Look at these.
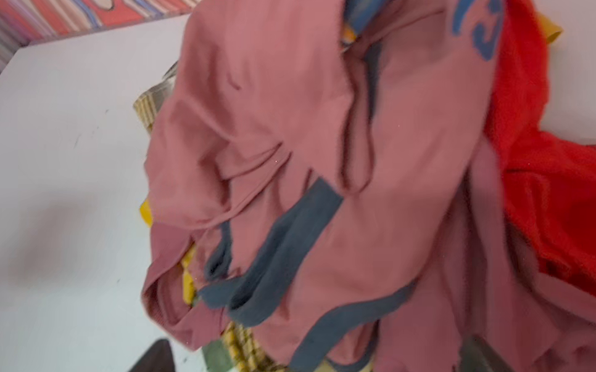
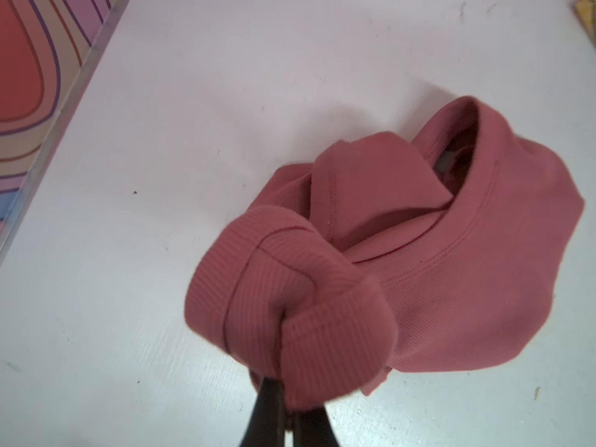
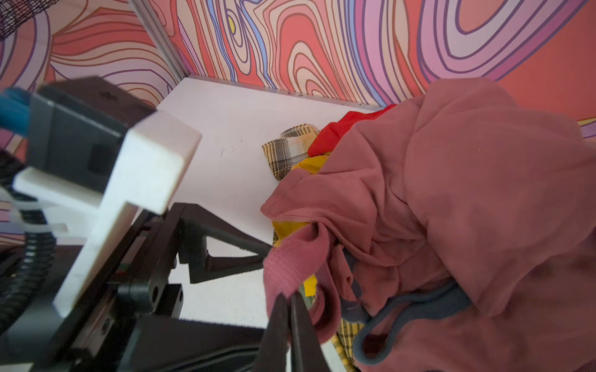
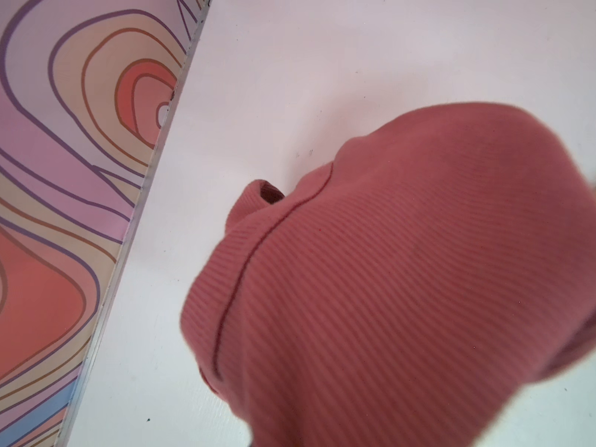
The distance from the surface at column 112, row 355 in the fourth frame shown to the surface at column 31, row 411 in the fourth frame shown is 13.3 cm.
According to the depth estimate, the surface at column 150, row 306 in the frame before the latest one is 11.0 cm from the camera.
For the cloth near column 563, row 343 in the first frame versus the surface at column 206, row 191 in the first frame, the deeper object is the surface at column 206, row 191 in the first frame.
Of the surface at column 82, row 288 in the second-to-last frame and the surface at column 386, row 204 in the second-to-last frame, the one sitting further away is the surface at column 386, row 204 in the second-to-last frame.
